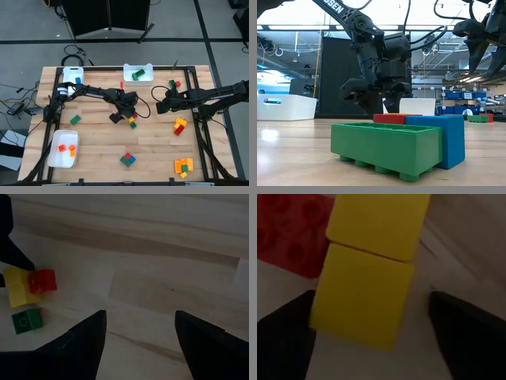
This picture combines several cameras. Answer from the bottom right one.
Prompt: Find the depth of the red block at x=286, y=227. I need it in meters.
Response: The red block at x=286, y=227 is at a depth of 0.091 m.

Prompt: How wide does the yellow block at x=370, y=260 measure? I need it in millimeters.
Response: The span of the yellow block at x=370, y=260 from edge to edge is 28 mm.

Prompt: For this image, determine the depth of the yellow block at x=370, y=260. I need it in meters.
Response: The depth of the yellow block at x=370, y=260 is 0.079 m.

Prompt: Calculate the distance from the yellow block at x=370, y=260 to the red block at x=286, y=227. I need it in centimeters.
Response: The yellow block at x=370, y=260 and the red block at x=286, y=227 are 3.4 cm apart.

